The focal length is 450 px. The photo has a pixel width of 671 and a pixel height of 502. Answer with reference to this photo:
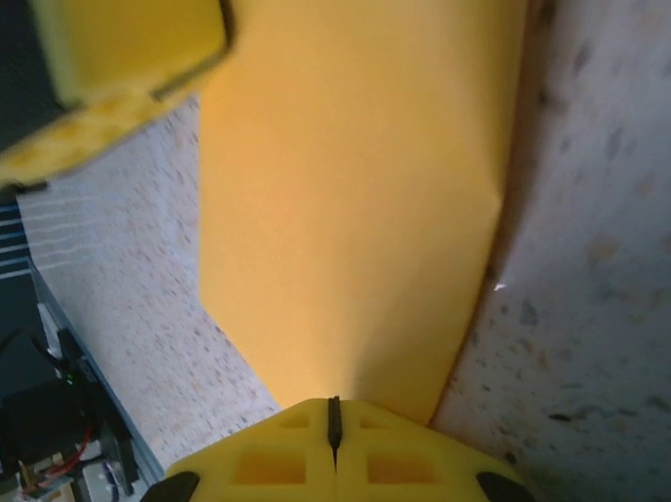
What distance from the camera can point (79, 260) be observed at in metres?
0.319

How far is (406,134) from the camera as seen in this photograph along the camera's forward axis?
0.071 m

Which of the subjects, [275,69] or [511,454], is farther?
[275,69]

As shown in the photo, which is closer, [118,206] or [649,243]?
[649,243]

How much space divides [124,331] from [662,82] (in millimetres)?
275

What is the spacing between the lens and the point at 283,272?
0.357 feet

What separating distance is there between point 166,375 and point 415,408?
0.165m

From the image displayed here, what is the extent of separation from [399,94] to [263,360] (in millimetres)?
86

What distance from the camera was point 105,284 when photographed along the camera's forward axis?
271 millimetres

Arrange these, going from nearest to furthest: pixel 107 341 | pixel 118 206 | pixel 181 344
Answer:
pixel 181 344 < pixel 118 206 < pixel 107 341

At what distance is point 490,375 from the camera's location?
7.1 centimetres

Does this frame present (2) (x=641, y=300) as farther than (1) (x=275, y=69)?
No

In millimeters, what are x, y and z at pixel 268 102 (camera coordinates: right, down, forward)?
(-15, -32, 97)

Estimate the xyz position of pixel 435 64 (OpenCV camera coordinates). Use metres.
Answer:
(0.014, -0.027, 0.065)

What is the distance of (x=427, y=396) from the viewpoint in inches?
3.23

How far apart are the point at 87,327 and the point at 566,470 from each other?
15.23 inches

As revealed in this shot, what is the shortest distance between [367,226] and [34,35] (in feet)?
0.221

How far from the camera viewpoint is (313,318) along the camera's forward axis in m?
0.103

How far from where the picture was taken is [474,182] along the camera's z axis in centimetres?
6.4

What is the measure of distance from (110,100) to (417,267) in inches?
2.75

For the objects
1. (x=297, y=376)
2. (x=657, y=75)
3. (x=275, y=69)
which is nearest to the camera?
(x=657, y=75)

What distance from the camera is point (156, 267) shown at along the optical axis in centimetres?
18.7

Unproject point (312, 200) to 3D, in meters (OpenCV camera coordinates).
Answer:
(-0.005, -0.011, 0.094)
